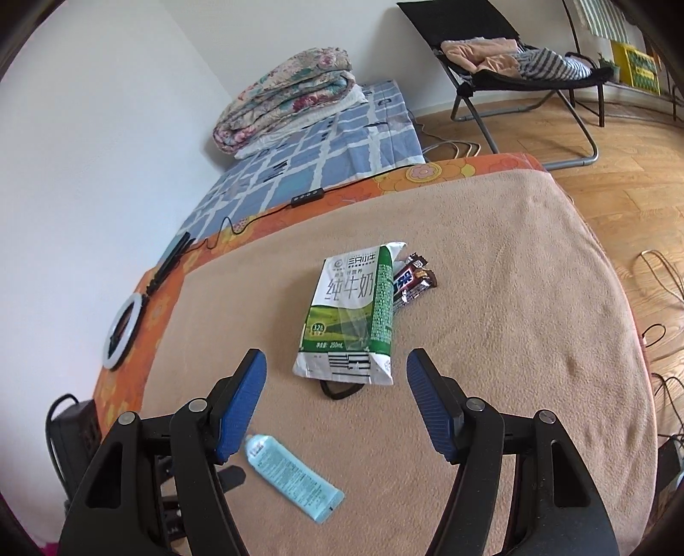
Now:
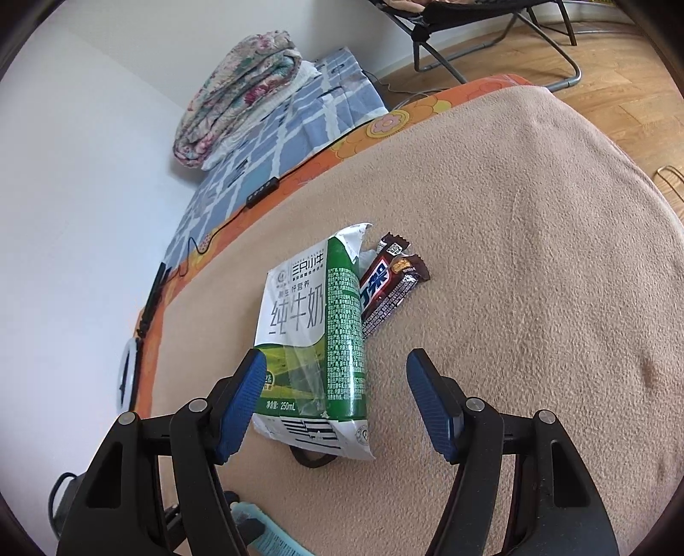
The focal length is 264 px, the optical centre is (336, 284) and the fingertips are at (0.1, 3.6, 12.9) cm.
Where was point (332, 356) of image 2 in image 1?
[376, 314]
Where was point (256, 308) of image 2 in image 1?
[309, 281]
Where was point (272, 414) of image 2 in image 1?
[321, 351]
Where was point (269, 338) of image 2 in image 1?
[324, 301]
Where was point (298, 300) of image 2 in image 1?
[351, 280]
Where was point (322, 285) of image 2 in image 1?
[373, 273]
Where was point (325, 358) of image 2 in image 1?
[372, 315]
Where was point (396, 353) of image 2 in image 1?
[409, 326]
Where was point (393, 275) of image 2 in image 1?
[415, 278]
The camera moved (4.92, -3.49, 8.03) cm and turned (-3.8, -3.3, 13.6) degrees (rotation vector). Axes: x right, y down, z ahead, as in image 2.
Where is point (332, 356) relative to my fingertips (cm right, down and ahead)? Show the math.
In image 1: (376, 314)
Lens distortion: small
With the camera's turn undone = (376, 314) rotated by (3.8, 3.3, -13.6) degrees = (395, 285)
Parallax in y = 285 - 356 = -71 px
Pixels from centre = 285 - 284 = 1 px
Depth = (focal length · move down - pixels from centre · move ahead) / parallax = (264 · (-3.49) - 1 · 8.03) / (-71) = (-921.36 - 8.03) / (-71) = -929.39 / (-71) = 13.1 cm
Right of the camera = (x - centre x) · depth / focal length = (332 - 336) · 13.1 / 264 = -0.2 cm
Down from the camera = (y - centre y) · depth / focal length = (356 - 284) · 13.1 / 264 = 3.6 cm
Offset = (right, down, depth) - fingertips = (-0.2, 3.6, 13.1) - (0.1, 3.6, 12.9) = (-0.3, 0.0, 0.2) cm
Would closing now pinch that exact spot? yes
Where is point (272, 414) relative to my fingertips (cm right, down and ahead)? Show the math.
In image 1: (321, 351)
Lens distortion: too large to triangulate
Depth ≈ 13.9 cm
Right of the camera ≈ -3.8 cm
Down from the camera ≈ 7.7 cm
Offset = (right, down, depth) - fingertips = (-3.8, 7.7, 13.9) - (0.1, 3.6, 12.9) = (-3.9, 4.1, 1.0) cm
Would closing now pinch that exact spot? no
